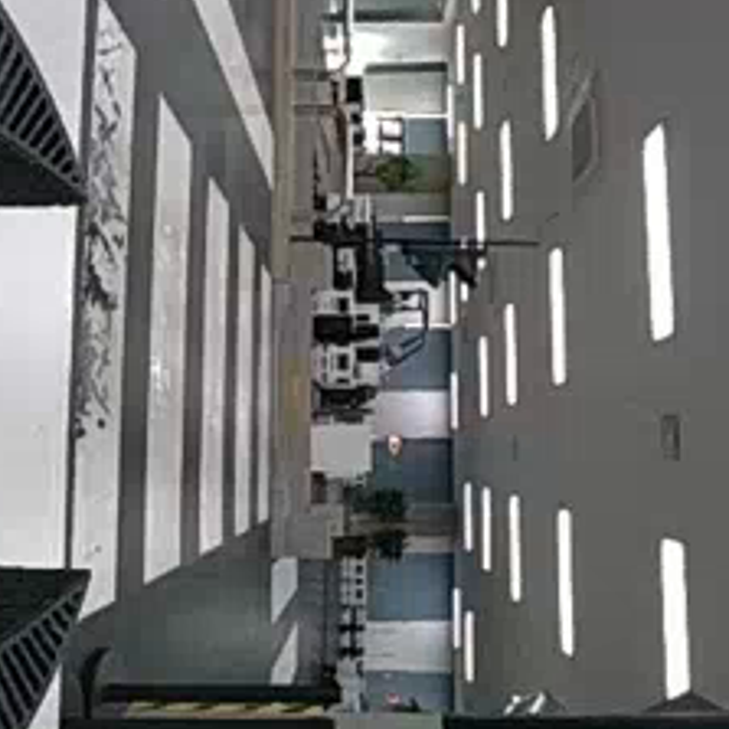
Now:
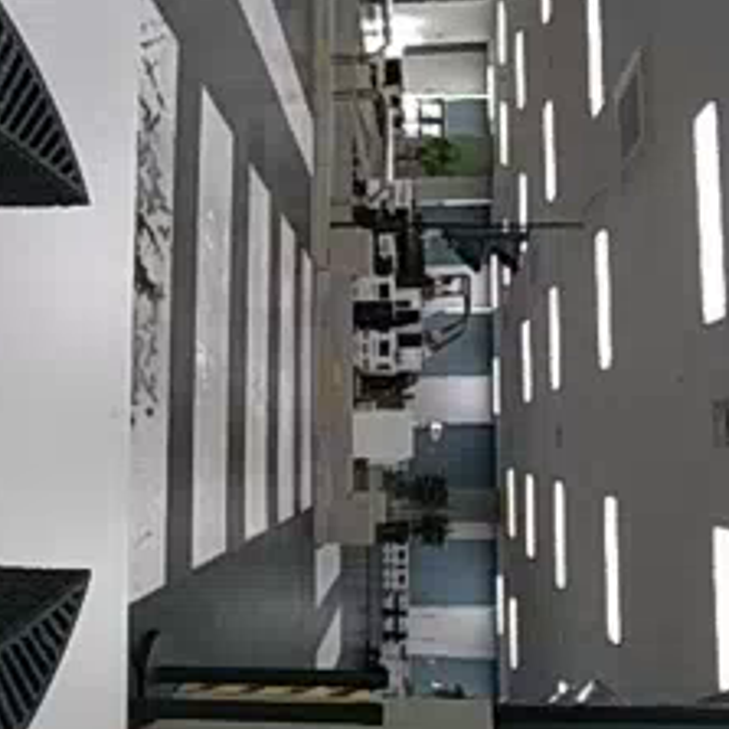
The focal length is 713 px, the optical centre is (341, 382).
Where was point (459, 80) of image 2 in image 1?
[419, 99]
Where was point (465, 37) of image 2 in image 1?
[425, 57]
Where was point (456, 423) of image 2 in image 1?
[414, 437]
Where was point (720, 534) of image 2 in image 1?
[668, 547]
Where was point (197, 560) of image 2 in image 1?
[150, 574]
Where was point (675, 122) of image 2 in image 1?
[626, 142]
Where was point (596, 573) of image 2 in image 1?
[550, 586]
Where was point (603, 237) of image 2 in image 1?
[557, 254]
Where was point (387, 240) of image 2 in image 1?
[346, 254]
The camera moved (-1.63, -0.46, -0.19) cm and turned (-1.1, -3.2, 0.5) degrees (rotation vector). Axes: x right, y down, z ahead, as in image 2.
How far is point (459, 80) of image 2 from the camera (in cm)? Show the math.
Same point in image 1: (419, 99)
Lens distortion: small
With the camera's turn undone = (419, 99) rotated by (1.1, 3.2, -0.5) degrees = (458, 80)
Parallax in x = 458 − 459 = -1 px, too small to triangulate
Depth ≈ 1064.6 cm
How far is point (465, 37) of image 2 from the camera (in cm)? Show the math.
Same point in image 1: (425, 57)
Lens distortion: small
With the camera's turn undone = (425, 57) rotated by (1.1, 3.2, -0.5) degrees = (464, 37)
Parallax in x = 464 − 465 = -1 px, too small to triangulate
Depth ≈ 1052.3 cm
